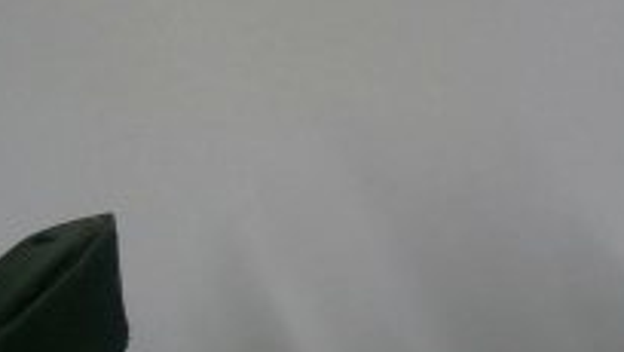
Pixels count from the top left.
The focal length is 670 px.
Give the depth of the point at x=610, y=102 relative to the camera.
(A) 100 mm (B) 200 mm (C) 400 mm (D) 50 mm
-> B
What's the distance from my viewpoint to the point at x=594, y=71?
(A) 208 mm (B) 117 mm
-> A
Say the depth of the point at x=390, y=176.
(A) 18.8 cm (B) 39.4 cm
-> A
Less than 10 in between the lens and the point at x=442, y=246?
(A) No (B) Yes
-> B
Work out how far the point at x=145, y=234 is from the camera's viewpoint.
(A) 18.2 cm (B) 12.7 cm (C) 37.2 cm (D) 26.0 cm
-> A
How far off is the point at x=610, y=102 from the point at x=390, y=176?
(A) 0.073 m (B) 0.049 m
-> A
